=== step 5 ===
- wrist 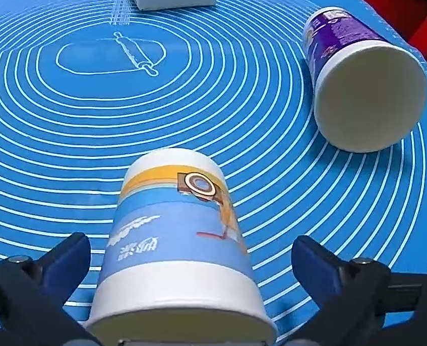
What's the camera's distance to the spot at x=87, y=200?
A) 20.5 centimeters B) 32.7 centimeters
A) 20.5 centimeters

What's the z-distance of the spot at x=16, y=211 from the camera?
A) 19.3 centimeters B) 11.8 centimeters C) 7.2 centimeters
A) 19.3 centimeters

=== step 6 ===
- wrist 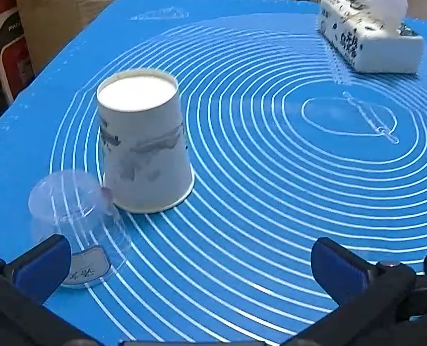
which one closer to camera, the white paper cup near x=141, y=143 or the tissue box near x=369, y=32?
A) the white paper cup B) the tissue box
A) the white paper cup

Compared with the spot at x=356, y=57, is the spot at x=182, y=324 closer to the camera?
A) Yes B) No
A) Yes

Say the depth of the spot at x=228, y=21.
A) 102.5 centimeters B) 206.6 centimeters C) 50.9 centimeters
C) 50.9 centimeters

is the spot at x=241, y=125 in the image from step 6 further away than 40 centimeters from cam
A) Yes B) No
B) No

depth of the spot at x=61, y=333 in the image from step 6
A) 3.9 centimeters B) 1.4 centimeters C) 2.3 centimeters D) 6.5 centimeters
D) 6.5 centimeters

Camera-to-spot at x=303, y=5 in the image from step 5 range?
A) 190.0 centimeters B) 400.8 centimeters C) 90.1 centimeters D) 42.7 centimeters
D) 42.7 centimeters

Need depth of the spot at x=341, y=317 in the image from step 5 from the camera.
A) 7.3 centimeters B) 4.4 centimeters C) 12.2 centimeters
A) 7.3 centimeters

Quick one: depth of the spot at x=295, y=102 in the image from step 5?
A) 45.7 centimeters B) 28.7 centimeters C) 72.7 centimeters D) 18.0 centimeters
B) 28.7 centimeters

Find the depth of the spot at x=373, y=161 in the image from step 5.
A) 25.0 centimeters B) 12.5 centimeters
A) 25.0 centimeters

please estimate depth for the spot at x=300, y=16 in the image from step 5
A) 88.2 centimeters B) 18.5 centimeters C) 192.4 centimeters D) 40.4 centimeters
D) 40.4 centimeters

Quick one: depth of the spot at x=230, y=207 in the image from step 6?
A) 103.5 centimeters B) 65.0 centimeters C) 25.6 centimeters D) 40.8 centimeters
C) 25.6 centimeters

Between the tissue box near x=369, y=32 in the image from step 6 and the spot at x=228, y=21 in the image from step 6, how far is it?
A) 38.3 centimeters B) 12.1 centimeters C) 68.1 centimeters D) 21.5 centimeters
D) 21.5 centimeters

